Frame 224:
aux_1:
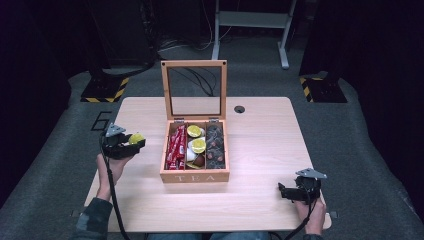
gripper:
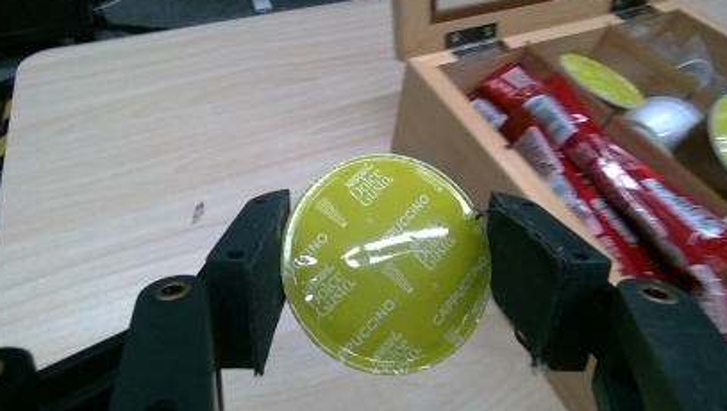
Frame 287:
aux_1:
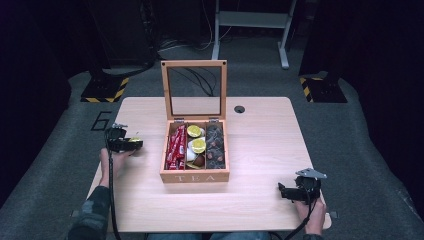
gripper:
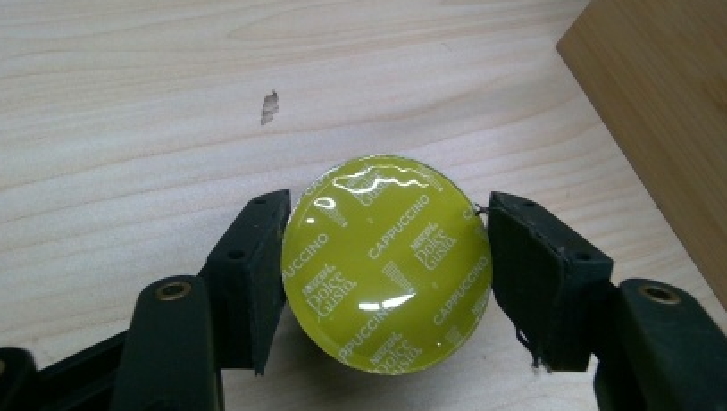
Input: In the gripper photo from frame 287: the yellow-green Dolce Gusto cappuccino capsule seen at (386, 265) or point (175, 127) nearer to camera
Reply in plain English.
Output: The nearer one is the yellow-green Dolce Gusto cappuccino capsule seen at (386, 265).
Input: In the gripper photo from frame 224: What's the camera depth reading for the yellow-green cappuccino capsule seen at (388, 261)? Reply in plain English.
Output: That's 3.5 in.
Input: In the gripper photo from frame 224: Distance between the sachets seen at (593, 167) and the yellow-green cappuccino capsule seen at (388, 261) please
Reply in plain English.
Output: Around 5.3 in.
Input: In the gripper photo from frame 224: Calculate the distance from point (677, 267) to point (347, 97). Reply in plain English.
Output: Somewhere around 9.5 in.
